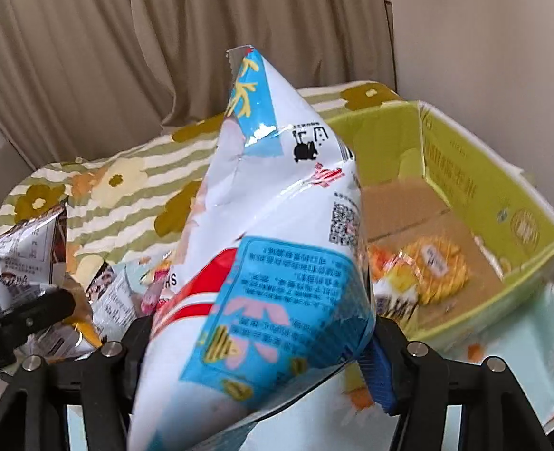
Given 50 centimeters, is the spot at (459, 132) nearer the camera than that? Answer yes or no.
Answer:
Yes.
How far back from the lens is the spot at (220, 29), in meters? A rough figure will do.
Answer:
1.11 meters.
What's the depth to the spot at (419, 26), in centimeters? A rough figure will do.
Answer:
89 centimeters.
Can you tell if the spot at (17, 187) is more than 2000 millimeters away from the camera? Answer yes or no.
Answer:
No.
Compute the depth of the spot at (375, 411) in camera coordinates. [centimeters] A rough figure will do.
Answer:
23 centimeters.
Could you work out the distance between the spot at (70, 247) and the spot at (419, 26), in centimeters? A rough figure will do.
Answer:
162 centimeters.
